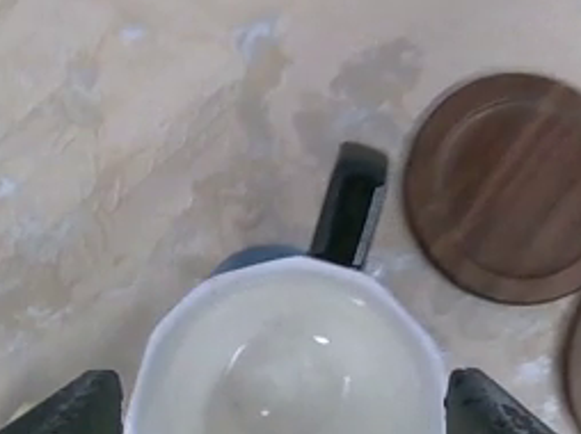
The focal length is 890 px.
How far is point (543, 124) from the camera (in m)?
0.348
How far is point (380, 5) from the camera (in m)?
0.352
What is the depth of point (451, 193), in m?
0.345
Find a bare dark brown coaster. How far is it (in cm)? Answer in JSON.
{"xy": [515, 181], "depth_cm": 34.6}
